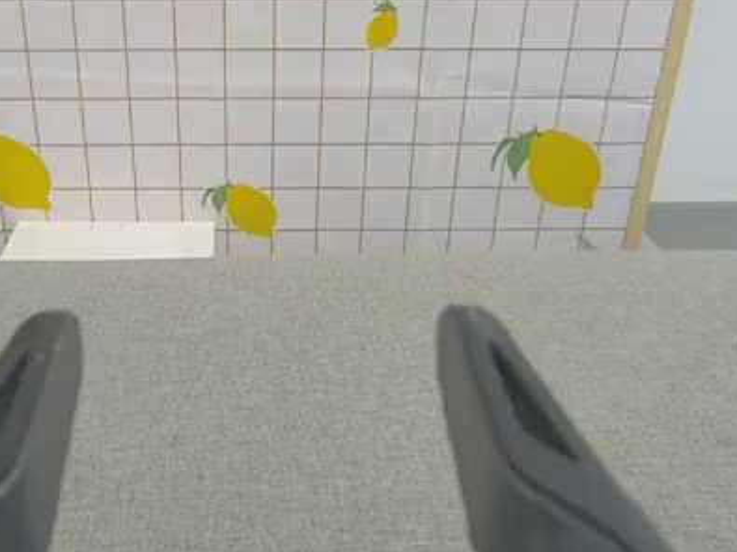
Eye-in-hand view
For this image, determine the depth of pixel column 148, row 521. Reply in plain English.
In camera coordinates, pixel column 148, row 521 has a depth of 0.281 m.
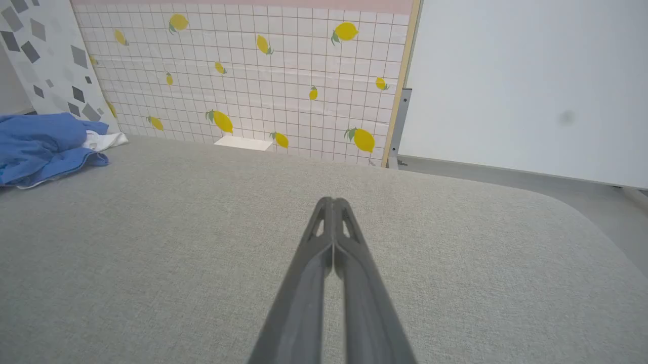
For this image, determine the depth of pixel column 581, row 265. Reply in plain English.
In camera coordinates, pixel column 581, row 265 has a depth of 0.278 m.
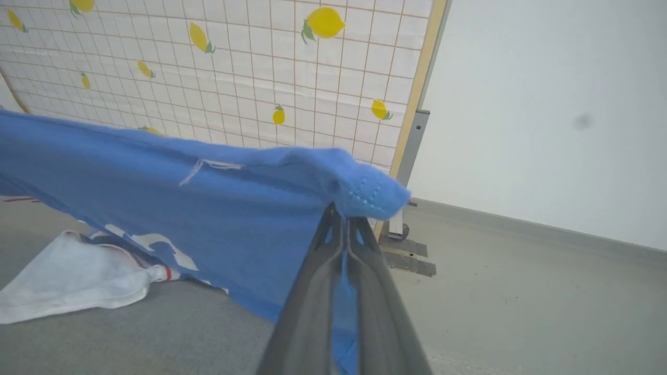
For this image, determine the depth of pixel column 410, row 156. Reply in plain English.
In camera coordinates, pixel column 410, row 156 has a depth of 0.644 m.
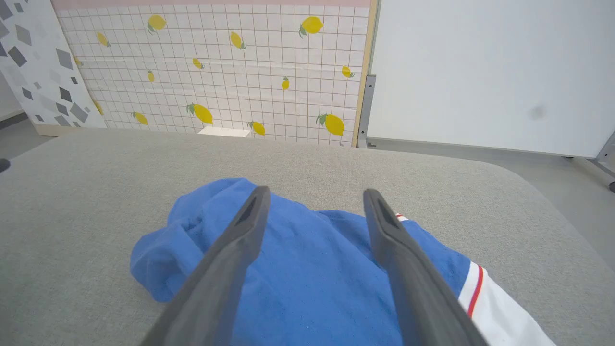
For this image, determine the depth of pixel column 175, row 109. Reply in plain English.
In camera coordinates, pixel column 175, row 109 has a depth of 0.938 m.
